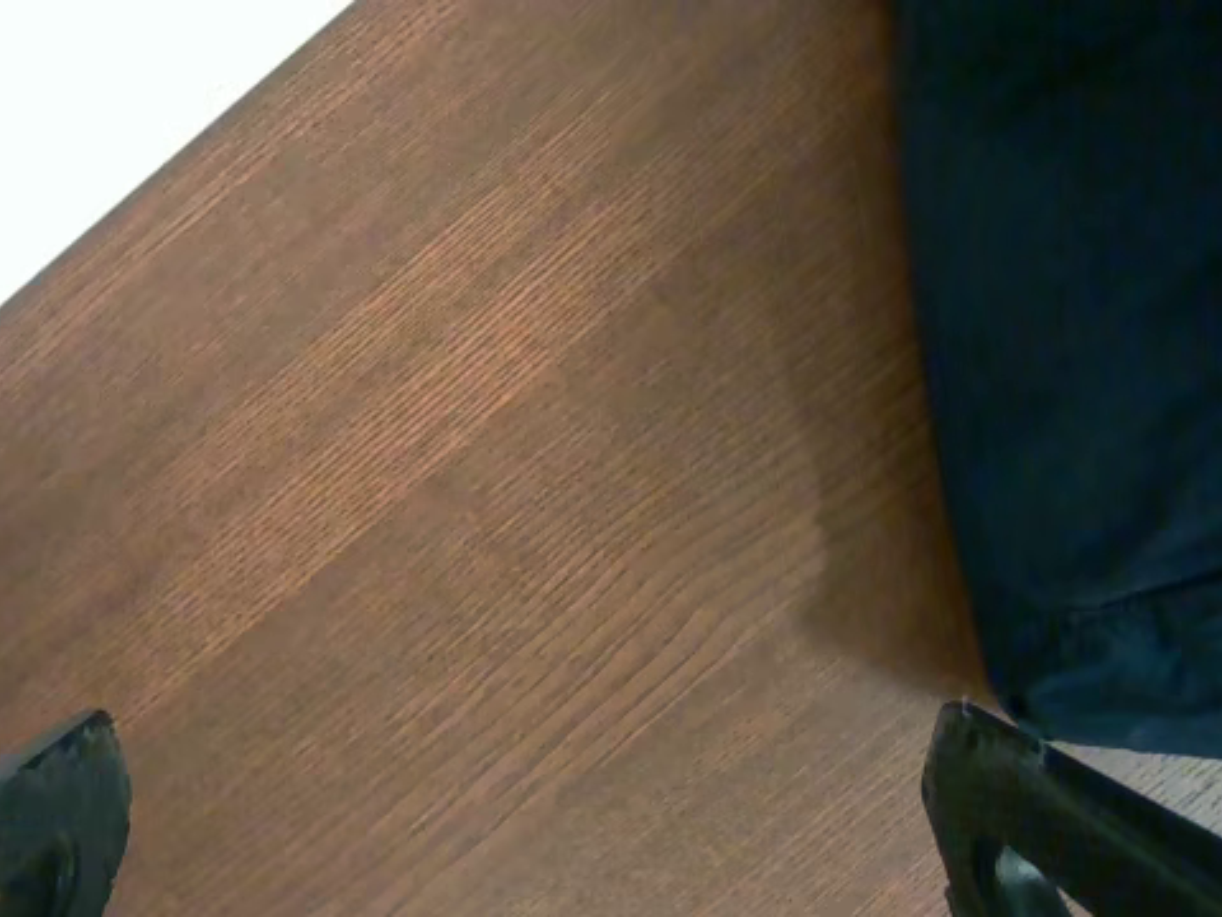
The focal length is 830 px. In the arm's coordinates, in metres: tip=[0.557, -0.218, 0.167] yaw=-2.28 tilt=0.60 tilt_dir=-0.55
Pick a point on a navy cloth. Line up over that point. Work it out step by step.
Navy cloth: at (1126, 123)
Spot straight below the gripper: (585, 638)
Error right in the picture ≈ 0.157 m
Error up in the picture ≈ 0.152 m
Picture right, in the arm's axes = (cos(yaw), sin(yaw)) = (cos(-2.28), sin(-2.28)) = (-0.651, -0.759)
Picture up, in the arm's axes = (-sin(yaw), cos(yaw)) = (0.759, -0.651)
Move = error right × picture right + error up × picture up = 0.157 × (-0.651, -0.759) + 0.152 × (0.759, -0.651) = (0.013, -0.218) m
New position = tip + move = (0.557, -0.218) + (0.013, -0.218) = (0.570, -0.436) m
Length of the move = √(0.013² + (-0.218)²) = 0.218 m
Lined up to begin with (within 0.02 m)? 0.218 ≥ 0.02, so no
